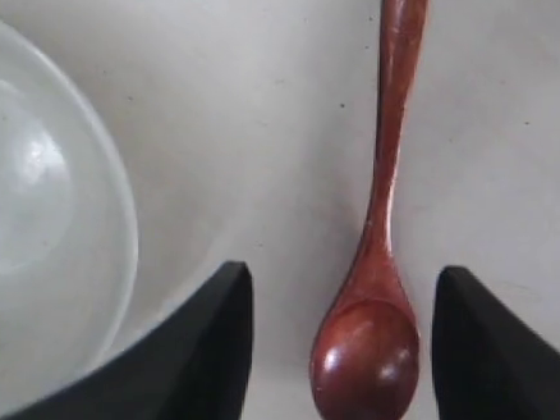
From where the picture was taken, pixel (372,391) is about 0.209m away.
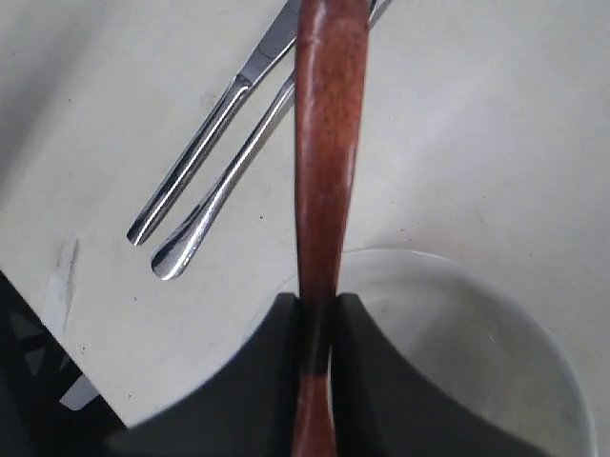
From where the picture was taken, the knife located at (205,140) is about 0.255m away.
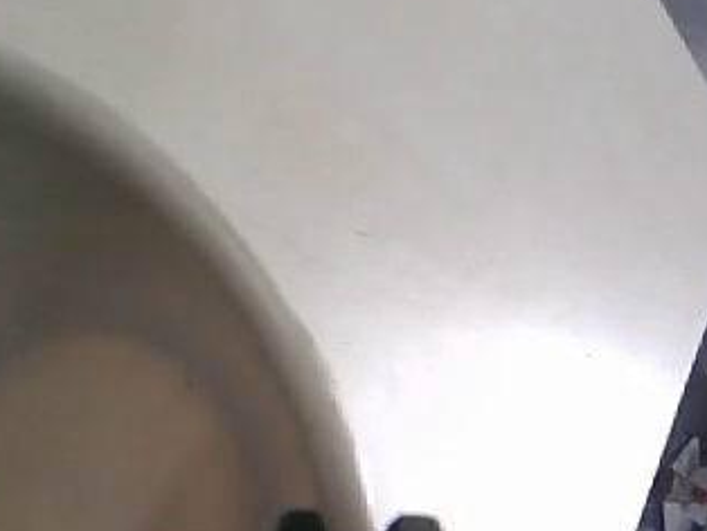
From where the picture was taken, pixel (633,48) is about 0.512m away.
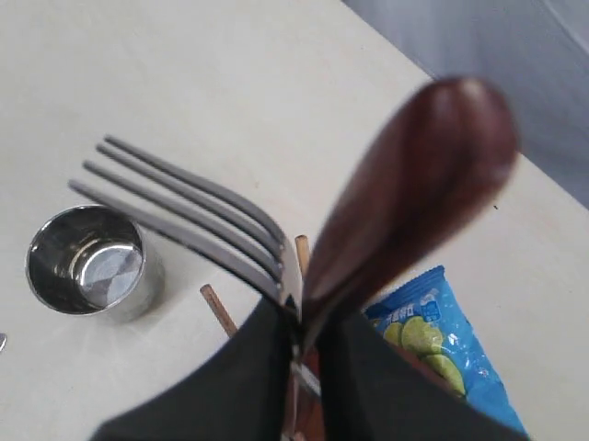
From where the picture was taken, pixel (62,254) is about 0.295m away.
